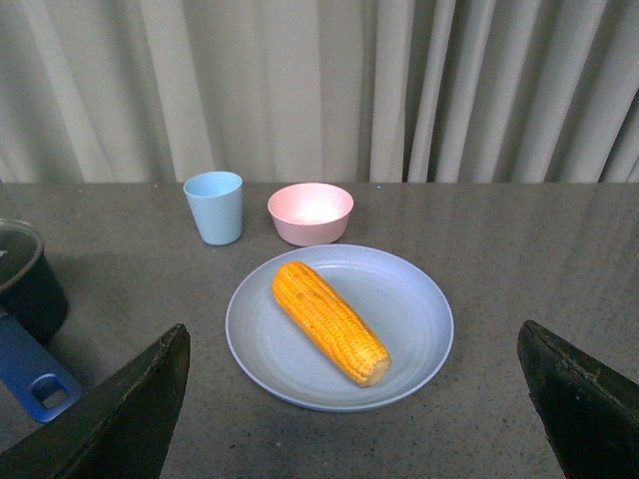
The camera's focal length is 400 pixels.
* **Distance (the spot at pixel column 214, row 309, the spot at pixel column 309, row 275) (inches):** 4.7
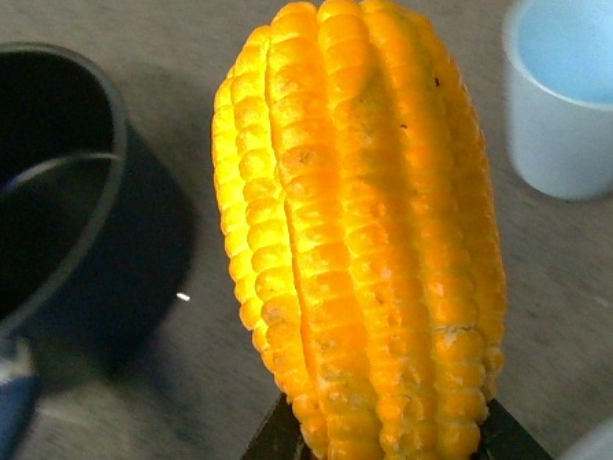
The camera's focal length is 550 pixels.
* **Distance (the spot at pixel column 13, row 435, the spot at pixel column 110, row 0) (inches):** 14.1
